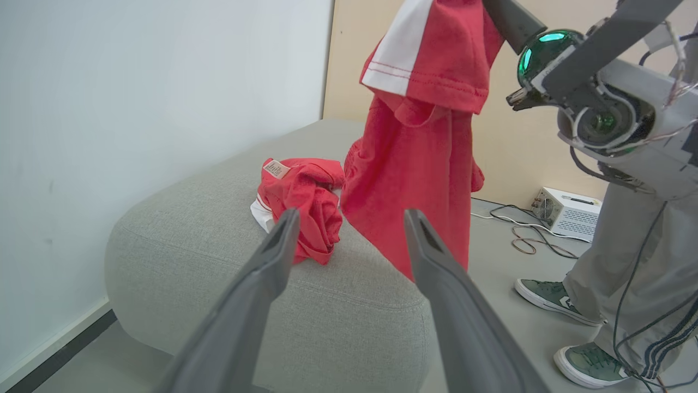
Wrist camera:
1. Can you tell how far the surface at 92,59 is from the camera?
About 16.0 inches.
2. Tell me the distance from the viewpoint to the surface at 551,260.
About 43.8 inches.
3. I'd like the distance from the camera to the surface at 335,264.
About 15.0 inches.
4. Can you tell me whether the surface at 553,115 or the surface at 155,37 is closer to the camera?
The surface at 155,37.
